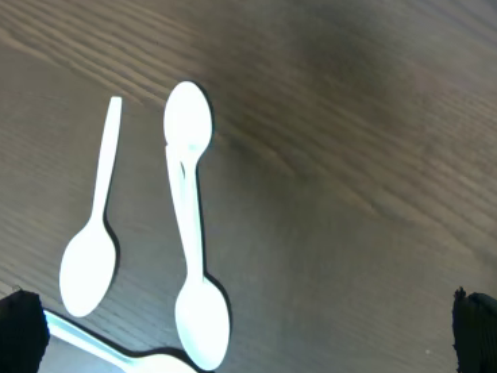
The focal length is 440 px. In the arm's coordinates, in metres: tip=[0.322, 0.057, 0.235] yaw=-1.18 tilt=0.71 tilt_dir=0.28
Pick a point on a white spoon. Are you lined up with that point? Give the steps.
White spoon: pixel (201, 303)
Going straight down, the gripper lands at: (209, 286)
Error right in the image ≈ -0.006 m
Error up in the image ≈ -0.013 m
Image right, in the arm's axes = (cos(yaw), sin(yaw)) = (cos(-1.18), sin(-1.18)) = (0.381, -0.925)
Image up, in the arm's axes = (-sin(yaw), cos(yaw)) = (0.925, 0.381)
Move = error right × image right + error up × image up = -0.006 × (0.381, -0.925) + (-0.013) × (0.925, 0.381) = (-0.014, 0.001) m
Target = tip + move = (0.322, 0.057) + (-0.014, 0.001) = (0.308, 0.058) m
Distance to move = √((-0.014)² + 0.001²) = 0.014 m
Lined up (within 0.02 m)? 0.014 < 0.02, so yes
